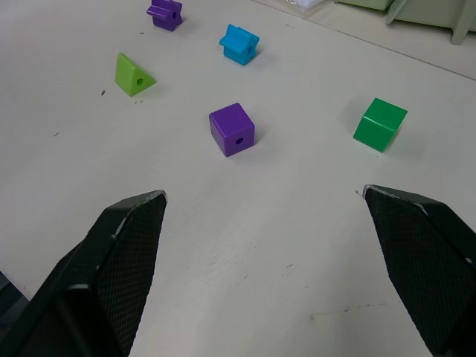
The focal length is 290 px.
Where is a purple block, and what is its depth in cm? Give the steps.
Position in the image: (232, 126)
Edge pixels: (223, 107), (241, 149)
Apparent span = sqrt((241 - 223)**2 + (149 - 107)**2) = 46 px
Real span ~ 3.7 cm
Distance = focal length * real span / apparent span = 290 * 3.7 / 46 = 23.3 cm
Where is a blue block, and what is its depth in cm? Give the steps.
Position in the image: (239, 42)
Edge pixels: (223, 37), (255, 53)
Apparent span = sqrt((255 - 223)**2 + (53 - 37)**2) = 36 px
Real span ~ 3.8 cm
Distance = focal length * real span / apparent span = 290 * 3.8 / 36 = 30.6 cm
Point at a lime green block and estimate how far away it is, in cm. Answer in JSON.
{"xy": [132, 78], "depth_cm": 28.1}
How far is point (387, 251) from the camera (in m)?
0.09
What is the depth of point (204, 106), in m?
0.28
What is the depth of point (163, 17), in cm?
33.7
